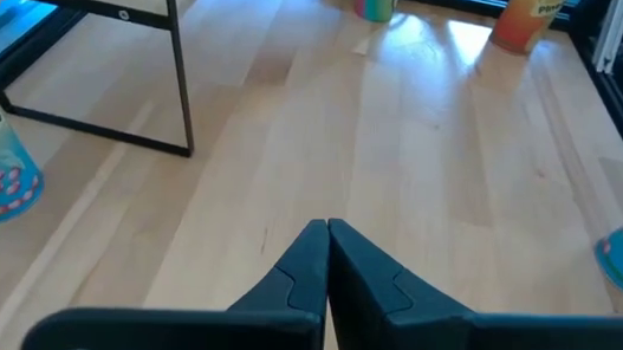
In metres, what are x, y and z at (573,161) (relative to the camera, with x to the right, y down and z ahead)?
(0.300, -0.016, 0.454)

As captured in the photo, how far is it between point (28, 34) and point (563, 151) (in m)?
0.642

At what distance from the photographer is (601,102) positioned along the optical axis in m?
0.541

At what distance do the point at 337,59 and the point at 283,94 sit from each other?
10.8cm

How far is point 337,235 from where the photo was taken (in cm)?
9.4

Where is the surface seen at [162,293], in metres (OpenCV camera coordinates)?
(-0.114, 0.091, 0.286)

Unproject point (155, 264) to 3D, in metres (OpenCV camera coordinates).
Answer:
(-0.125, 0.071, 0.299)

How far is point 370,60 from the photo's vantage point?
0.521 m

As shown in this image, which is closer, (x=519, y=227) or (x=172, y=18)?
(x=172, y=18)

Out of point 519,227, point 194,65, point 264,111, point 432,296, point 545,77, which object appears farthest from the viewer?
point 545,77

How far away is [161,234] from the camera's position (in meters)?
0.316

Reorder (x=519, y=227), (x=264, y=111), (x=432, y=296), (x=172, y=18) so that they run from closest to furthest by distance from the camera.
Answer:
(x=432, y=296) < (x=172, y=18) < (x=519, y=227) < (x=264, y=111)

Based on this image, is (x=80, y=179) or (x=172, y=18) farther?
(x=80, y=179)

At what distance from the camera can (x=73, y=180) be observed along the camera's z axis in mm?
335

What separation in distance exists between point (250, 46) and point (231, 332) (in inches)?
19.99

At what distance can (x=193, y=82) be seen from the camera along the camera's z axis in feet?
1.448

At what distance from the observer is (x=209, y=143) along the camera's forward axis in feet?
1.268

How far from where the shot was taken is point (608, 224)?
0.400 meters

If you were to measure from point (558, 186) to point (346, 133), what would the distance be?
0.233 metres

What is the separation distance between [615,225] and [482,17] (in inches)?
15.88

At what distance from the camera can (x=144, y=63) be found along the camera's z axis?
450 mm

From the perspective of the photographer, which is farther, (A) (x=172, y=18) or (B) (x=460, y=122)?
(B) (x=460, y=122)

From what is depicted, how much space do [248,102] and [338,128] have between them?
10.7 cm
